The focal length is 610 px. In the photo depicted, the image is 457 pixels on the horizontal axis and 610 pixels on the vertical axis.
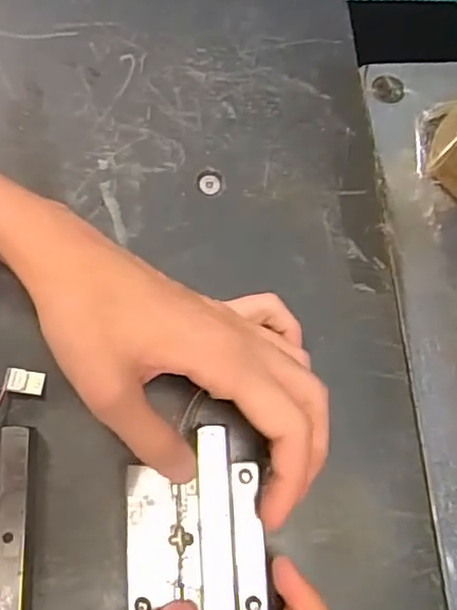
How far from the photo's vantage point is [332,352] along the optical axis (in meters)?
0.328

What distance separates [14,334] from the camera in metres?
0.311

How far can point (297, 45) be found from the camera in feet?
1.219

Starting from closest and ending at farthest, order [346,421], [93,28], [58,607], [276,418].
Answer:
[276,418], [58,607], [346,421], [93,28]

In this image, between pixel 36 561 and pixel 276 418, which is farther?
pixel 36 561

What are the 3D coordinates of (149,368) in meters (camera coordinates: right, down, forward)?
(-0.033, 0.026, 0.254)

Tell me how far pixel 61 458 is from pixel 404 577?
0.172 m

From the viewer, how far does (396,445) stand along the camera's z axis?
12.71 inches

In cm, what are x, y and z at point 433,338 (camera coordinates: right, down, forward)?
(10.6, 1.7, 34.0)

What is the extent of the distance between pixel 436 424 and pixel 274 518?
11.1 cm

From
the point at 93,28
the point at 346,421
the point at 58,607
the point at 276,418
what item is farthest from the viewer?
the point at 93,28

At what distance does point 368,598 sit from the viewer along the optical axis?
0.305 metres

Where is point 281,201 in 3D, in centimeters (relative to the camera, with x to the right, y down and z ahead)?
(2.9, -5.8, 34.8)

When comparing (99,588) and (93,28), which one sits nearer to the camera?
(99,588)

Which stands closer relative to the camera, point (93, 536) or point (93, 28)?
point (93, 536)

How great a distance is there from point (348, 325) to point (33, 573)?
0.199 meters

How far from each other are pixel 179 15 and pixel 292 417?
10.09 inches

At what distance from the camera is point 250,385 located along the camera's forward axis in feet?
0.838

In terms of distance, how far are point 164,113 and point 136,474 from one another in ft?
0.666

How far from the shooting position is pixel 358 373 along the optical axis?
12.94 inches

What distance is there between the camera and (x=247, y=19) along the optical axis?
0.372m

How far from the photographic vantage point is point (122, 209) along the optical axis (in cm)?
33.6

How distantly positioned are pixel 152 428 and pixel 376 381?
0.431ft
